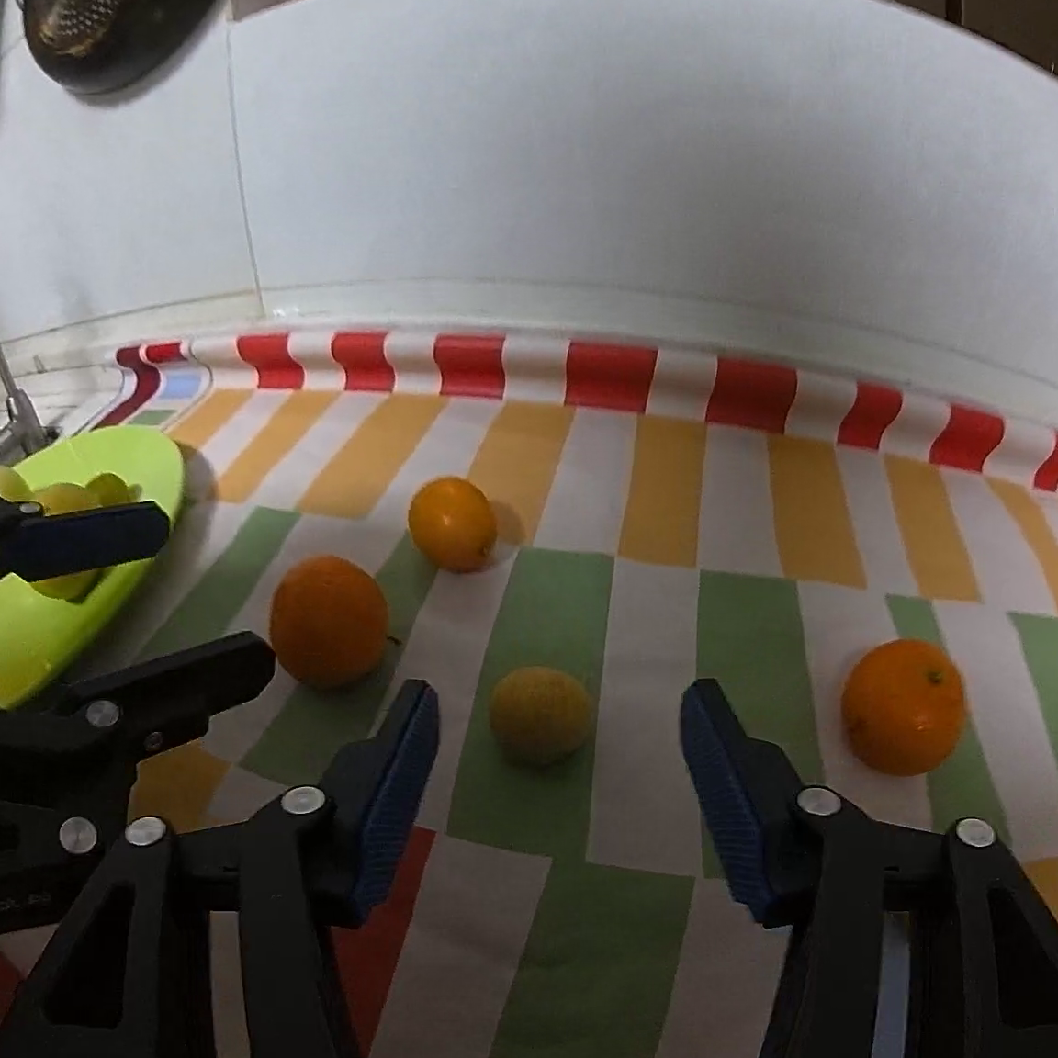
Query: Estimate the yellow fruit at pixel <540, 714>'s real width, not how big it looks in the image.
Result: 2.8cm.
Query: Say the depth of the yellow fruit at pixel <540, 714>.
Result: 14.2cm.
